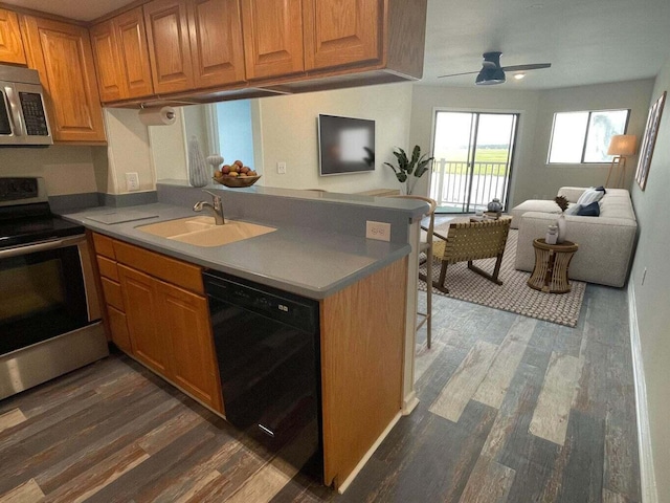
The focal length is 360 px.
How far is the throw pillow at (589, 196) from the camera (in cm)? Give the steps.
Endpoints: (577, 200), (605, 193)
Real size ~ 39.1 cm
Size in the image = sqrt((605 - 577)**2 + (200 - 193)**2) = 29 px
Distance = focal length * real size / size in the image = 360 * 39.1 / 29 = 485.4 cm
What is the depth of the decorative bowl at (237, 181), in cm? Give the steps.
Endpoints: (214, 179), (258, 179)
Real size ~ 28.3 cm
Size in the image = 258 - 214 = 44 px
Distance = focal length * real size / size in the image = 360 * 28.3 / 44 = 231.5 cm
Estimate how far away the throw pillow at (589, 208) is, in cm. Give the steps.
Endpoints: (577, 211), (600, 212)
Real size ~ 24.0 cm
Size in the image = sqrt((600 - 577)**2 + (212 - 211)**2) = 23 px
Distance = focal length * real size / size in the image = 360 * 24.0 / 23 = 375.7 cm
